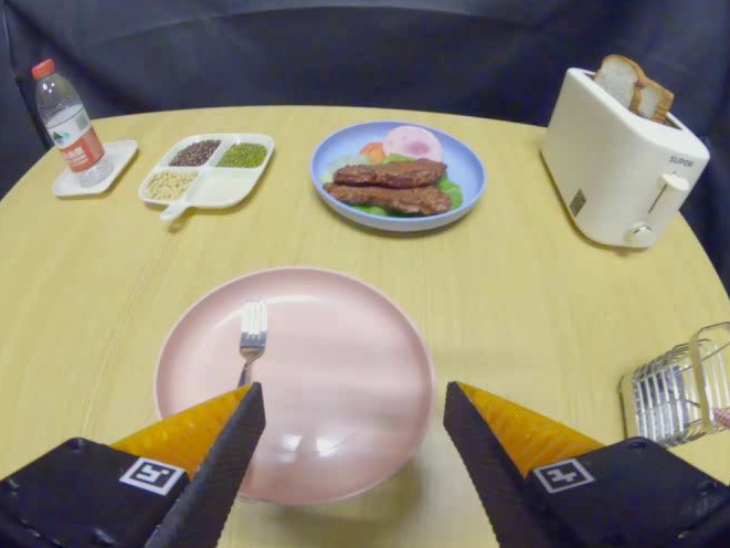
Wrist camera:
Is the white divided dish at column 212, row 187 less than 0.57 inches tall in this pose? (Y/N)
N
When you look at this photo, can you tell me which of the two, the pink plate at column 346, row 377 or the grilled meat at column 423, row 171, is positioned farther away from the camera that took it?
The grilled meat
